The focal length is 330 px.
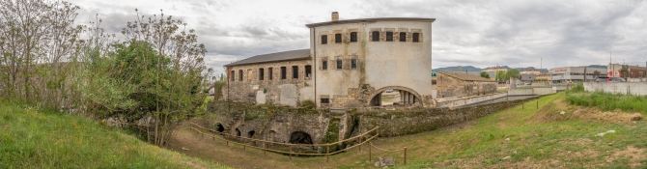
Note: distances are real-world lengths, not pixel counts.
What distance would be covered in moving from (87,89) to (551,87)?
41760 mm

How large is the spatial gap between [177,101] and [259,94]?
12438mm

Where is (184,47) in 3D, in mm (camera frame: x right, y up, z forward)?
(-6730, 1782, 16250)

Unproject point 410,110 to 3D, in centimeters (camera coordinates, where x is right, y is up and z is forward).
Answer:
(499, -149, 1911)

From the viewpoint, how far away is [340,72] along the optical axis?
24016mm

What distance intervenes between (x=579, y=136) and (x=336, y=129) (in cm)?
1055

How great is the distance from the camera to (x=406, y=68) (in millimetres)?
23109

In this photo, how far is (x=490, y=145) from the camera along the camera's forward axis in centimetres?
1221

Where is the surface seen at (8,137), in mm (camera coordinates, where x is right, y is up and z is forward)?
(-6880, -1159, 7301)

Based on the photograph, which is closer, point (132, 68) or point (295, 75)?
point (132, 68)

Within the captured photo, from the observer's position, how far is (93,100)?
13336 mm

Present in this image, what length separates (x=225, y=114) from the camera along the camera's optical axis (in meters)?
25.9

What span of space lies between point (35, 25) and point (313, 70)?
16.1 m

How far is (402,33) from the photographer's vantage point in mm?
23250

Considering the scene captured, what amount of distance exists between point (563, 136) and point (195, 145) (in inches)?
724

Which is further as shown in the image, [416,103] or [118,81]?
[416,103]

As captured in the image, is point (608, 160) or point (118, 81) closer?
point (608, 160)

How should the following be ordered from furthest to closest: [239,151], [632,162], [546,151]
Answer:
1. [239,151]
2. [546,151]
3. [632,162]

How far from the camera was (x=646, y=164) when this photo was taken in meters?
7.24

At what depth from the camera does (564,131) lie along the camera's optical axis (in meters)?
11.6

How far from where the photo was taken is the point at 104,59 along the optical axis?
45.6ft

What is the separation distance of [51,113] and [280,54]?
20.5 metres

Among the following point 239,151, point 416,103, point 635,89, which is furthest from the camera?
point 416,103
